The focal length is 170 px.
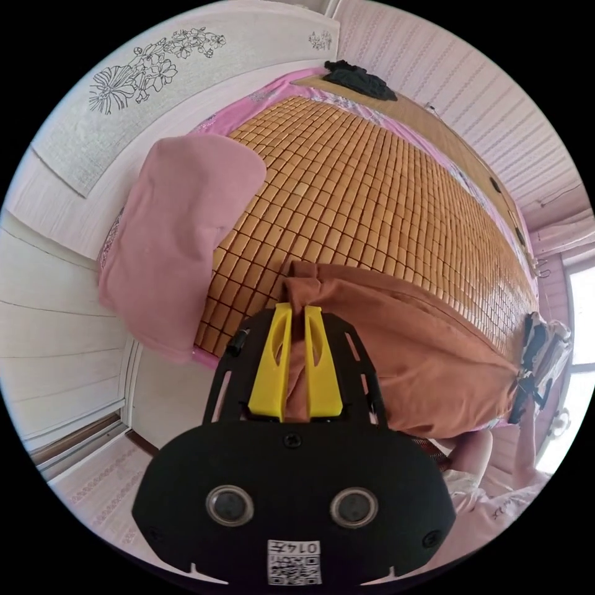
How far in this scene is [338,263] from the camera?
0.725 ft

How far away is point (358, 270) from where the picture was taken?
0.223 metres

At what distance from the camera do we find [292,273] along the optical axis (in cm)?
22.1

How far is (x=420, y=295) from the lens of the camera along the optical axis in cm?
24.1

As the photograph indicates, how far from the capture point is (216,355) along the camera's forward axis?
0.637 feet

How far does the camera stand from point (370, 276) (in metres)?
0.225

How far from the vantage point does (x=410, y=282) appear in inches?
9.27

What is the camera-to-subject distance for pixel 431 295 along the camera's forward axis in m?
0.245
